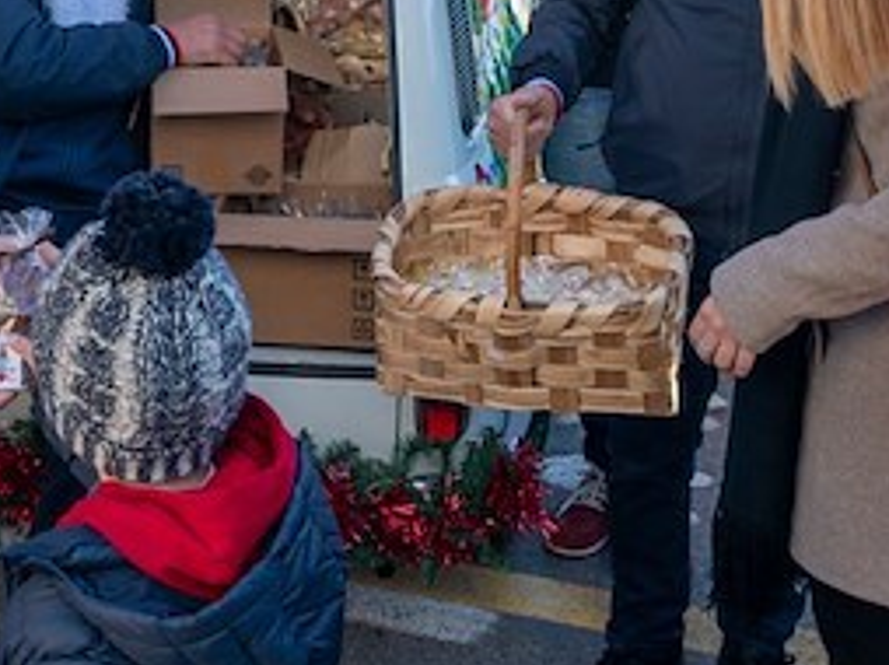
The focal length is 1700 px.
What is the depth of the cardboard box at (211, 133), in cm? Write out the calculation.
Edges: (149, 132), (285, 132)
Real span ≈ 28.5 cm
Apparent span = 285 - 149 = 136 px
Depth = focal length × real span / apparent span = 1700 × 28.5 / 136 = 356.2 cm
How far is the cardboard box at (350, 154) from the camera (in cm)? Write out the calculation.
Edges: (299, 164), (390, 164)
Real span ≈ 20.2 cm
Apparent span = 390 - 299 = 91 px
Depth = focal length × real span / apparent span = 1700 × 20.2 / 91 = 377.4 cm
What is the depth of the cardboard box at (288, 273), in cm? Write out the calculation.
Edges: (217, 238), (377, 238)
Real span ≈ 32.1 cm
Apparent span = 377 - 217 = 160 px
Depth = focal length × real span / apparent span = 1700 × 32.1 / 160 = 341.1 cm
